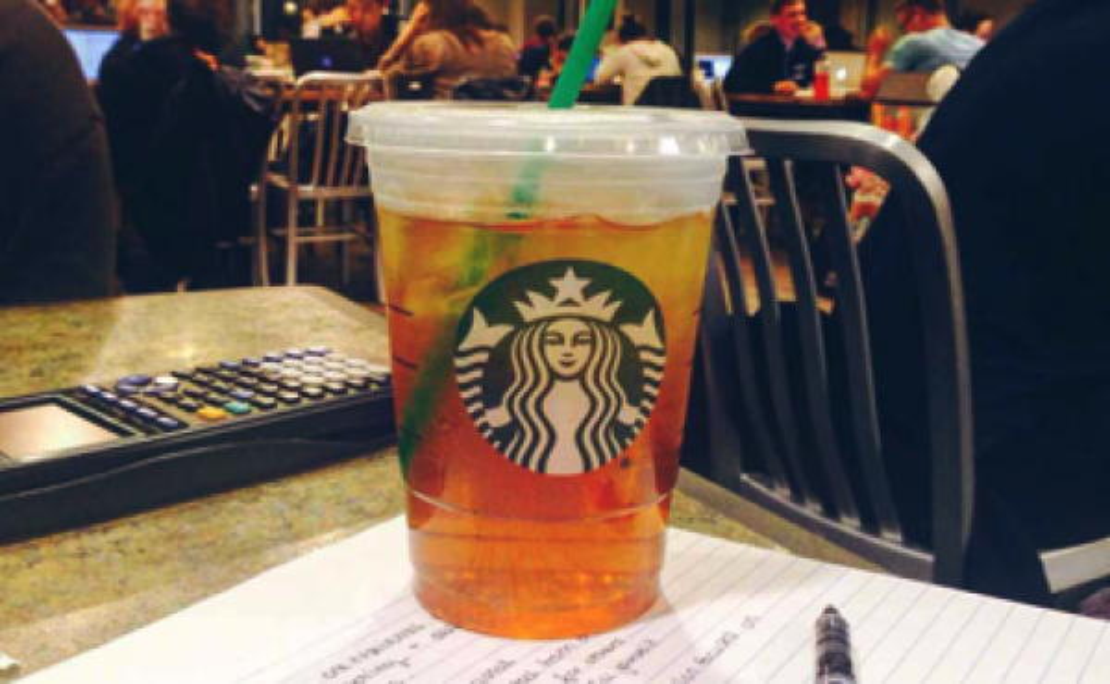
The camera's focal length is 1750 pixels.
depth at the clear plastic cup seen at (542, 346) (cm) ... 41.9
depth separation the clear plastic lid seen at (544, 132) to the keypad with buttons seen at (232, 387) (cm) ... 12.1
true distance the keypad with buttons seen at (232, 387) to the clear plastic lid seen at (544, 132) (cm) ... 16.7
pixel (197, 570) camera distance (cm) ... 46.7
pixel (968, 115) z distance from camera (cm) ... 76.4
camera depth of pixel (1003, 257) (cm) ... 75.3
